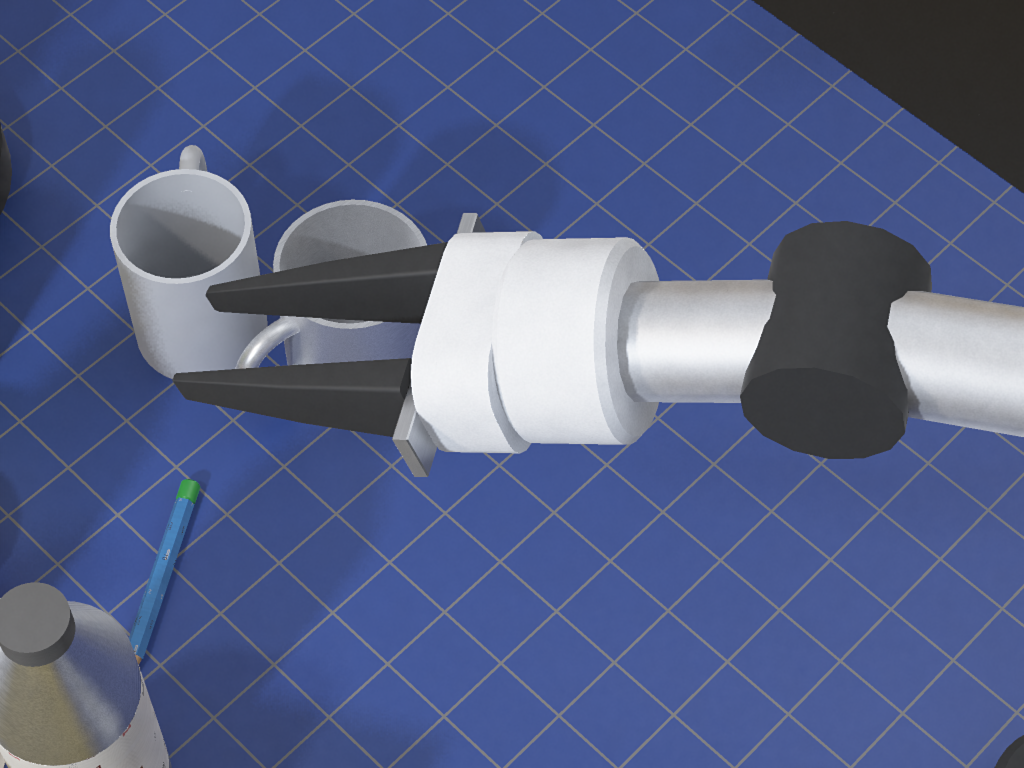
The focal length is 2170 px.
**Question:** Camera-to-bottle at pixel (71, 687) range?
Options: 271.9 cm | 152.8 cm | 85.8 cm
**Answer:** 85.8 cm

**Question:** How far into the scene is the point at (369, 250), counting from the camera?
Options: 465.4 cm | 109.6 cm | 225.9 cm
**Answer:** 109.6 cm

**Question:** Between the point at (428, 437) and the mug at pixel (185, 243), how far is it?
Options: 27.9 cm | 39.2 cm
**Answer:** 39.2 cm

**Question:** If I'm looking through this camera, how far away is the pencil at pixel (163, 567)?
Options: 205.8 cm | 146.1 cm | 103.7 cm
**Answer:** 103.7 cm

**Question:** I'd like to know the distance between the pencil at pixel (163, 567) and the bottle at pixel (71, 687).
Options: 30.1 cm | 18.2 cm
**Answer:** 18.2 cm

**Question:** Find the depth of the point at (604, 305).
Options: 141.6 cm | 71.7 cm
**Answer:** 71.7 cm

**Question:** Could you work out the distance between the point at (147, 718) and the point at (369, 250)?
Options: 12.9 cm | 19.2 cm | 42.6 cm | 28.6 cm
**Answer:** 28.6 cm

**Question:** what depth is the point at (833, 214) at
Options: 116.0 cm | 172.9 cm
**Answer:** 116.0 cm

